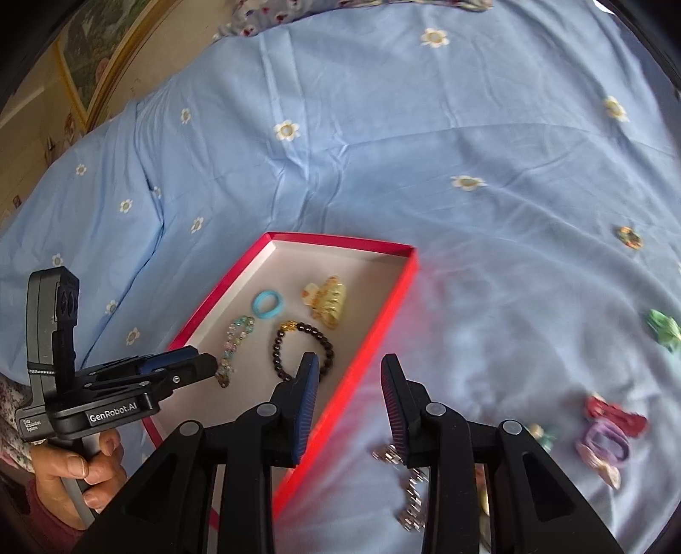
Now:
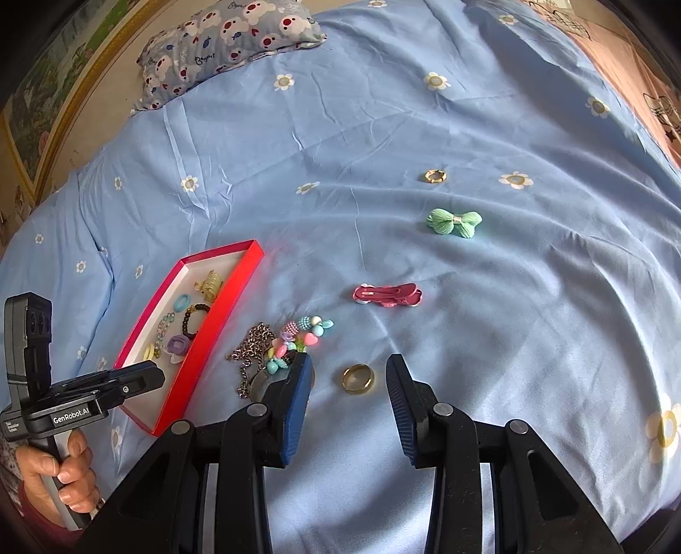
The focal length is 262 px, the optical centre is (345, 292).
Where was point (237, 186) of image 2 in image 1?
[356, 148]
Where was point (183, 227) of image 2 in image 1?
[267, 184]
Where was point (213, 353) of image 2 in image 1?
[343, 433]
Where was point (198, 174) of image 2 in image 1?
[300, 121]
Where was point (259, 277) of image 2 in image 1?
[420, 313]
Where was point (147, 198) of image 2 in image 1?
[221, 139]
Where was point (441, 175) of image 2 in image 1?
[637, 240]
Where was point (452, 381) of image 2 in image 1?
out of view
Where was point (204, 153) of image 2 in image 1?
[312, 96]
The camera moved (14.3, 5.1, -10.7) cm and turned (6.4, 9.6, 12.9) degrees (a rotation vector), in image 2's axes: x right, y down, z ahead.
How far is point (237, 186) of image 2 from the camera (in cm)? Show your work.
Same point in image 1: (356, 148)
Lens distortion: too large to triangulate
Estimated depth: about 51.8 cm
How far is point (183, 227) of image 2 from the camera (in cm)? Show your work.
Same point in image 1: (267, 184)
Lens distortion: too large to triangulate
Estimated depth: about 55.3 cm
